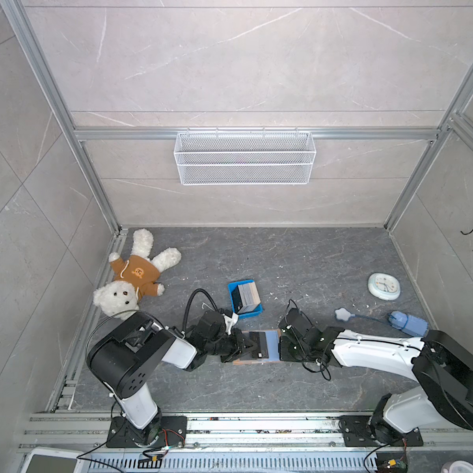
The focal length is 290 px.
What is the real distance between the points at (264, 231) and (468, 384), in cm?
86.4
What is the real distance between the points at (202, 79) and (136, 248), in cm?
58.7
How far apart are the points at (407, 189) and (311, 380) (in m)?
0.807
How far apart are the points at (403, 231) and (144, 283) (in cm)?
105.5
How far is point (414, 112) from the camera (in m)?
0.909
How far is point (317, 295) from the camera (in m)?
1.021
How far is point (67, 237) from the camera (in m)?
0.940
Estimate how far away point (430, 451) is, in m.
0.725
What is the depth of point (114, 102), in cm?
87.9
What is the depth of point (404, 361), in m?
0.483
